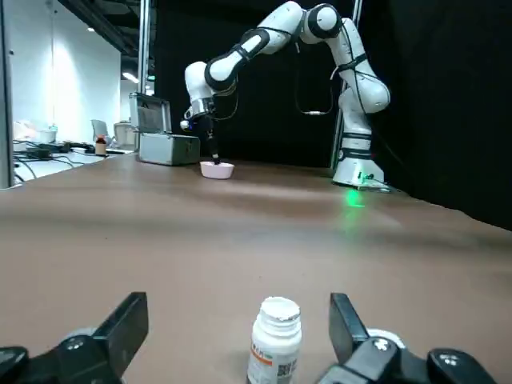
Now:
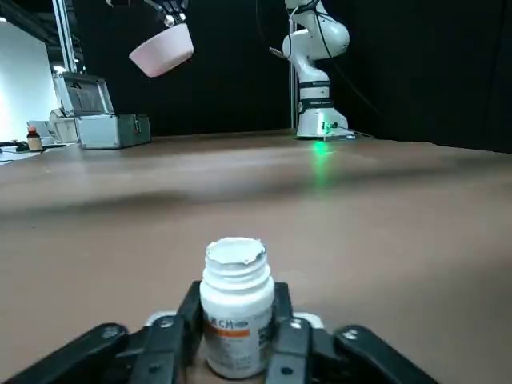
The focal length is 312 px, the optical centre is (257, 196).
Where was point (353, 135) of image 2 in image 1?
[387, 189]
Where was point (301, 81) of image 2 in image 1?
[343, 129]
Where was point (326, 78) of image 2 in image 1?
[369, 132]
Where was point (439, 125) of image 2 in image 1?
[471, 197]
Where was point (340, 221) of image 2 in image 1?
[348, 282]
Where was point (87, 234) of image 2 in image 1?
[148, 254]
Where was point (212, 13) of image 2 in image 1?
[274, 54]
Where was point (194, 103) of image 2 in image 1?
[243, 131]
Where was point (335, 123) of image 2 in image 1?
[371, 175]
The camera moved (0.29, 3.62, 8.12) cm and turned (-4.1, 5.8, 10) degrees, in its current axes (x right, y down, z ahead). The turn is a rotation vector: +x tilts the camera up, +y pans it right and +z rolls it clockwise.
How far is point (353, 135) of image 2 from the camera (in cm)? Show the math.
In image 1: (387, 189)
Lens distortion: small
Without the rotation = (387, 189) rotated by (4.1, -5.8, -10) degrees = (347, 148)
Shift in y = 148 - 135 = 13 px
Pixels from centre = 148 - 196 = -48 px
Depth = (focal length · move down - pixels from centre · move ahead) / shift = (312 · 3.62 - (-48) · 8.12) / 13 = (1129.44 - (-389.76)) / 13 = 1519.2 / 13 = 116.9 cm
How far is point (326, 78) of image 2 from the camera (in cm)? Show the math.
In image 1: (369, 132)
Lens distortion: small
Without the rotation = (369, 132) rotated by (4.1, -5.8, -10) degrees = (322, 95)
Shift in y = 95 - 78 = 17 px
Pixels from centre = 95 - 196 = -101 px
Depth = (focal length · move down - pixels from centre · move ahead) / shift = (312 · 3.62 - (-101) · 8.12) / 17 = (1129.44 - (-820.12)) / 17 = 1949.56 / 17 = 114.7 cm
